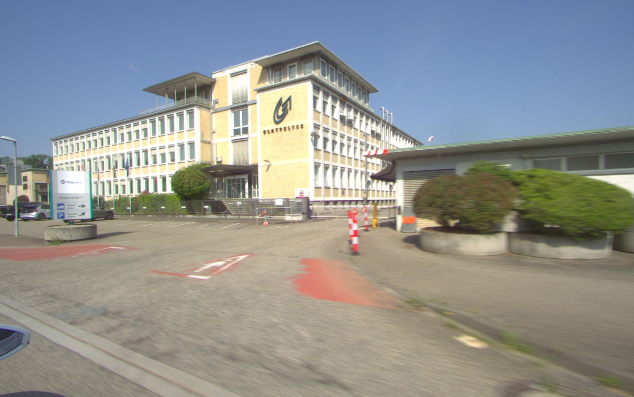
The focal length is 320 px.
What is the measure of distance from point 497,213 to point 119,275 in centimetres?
850

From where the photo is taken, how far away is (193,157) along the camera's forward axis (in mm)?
36585

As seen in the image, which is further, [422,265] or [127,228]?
[127,228]

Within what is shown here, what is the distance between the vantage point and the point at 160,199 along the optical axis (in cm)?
3474

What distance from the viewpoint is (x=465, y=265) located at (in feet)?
23.0

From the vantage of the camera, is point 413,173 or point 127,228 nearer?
point 413,173

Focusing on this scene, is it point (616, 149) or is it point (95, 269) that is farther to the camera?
point (616, 149)

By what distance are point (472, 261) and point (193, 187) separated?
27213 millimetres

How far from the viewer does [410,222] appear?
43.4 ft

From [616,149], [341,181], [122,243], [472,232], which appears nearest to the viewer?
[472,232]

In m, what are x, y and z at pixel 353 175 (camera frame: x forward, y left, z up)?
(35.91, -3.99, 3.14)

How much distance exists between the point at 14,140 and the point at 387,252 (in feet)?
58.8

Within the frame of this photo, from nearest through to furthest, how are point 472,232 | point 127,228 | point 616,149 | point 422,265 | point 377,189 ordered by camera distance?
point 422,265
point 472,232
point 616,149
point 127,228
point 377,189

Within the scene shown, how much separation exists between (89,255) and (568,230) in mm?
12368

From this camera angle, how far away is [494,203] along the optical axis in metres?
7.51

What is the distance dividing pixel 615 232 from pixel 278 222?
55.2 ft

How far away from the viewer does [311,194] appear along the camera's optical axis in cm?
2852

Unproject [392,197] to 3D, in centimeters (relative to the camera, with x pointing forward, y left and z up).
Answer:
(4762, -1098, 97)

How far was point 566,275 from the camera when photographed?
597cm

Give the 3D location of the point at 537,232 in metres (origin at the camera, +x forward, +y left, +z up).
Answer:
(7.88, -5.35, -0.65)

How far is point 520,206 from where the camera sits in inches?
322

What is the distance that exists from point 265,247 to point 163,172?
110ft

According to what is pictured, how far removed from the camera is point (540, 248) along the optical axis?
24.8ft
